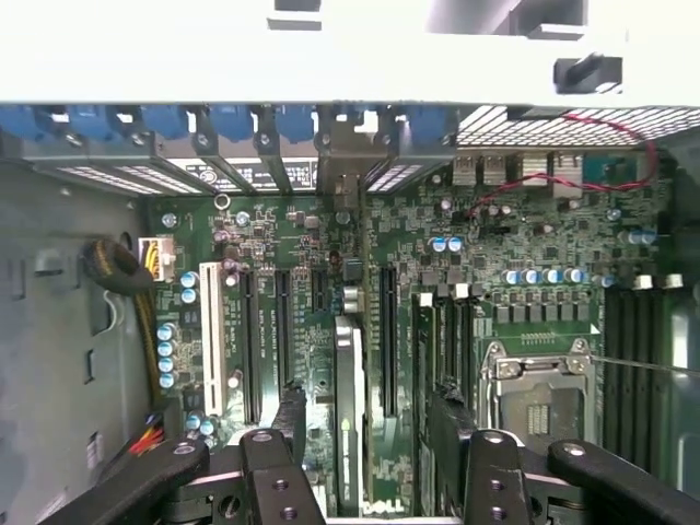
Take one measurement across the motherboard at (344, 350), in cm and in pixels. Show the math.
Physical size ≈ 27.2 cm
Edge pixels: (160, 372), (605, 319)
Size in pixels = √((605 − 160)² + (372 − 319)²) = 448 px
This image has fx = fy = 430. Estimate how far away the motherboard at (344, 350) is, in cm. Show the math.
Distance = focal length × physical size / size in pixels = 430 × 27.2 / 448 = 26.1 cm
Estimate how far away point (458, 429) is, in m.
0.109
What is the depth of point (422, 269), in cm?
26.0
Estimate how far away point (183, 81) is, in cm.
10.1
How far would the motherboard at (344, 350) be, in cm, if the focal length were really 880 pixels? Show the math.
Distance = focal length × physical size / size in pixels = 880 × 27.2 / 448 = 53.4 cm
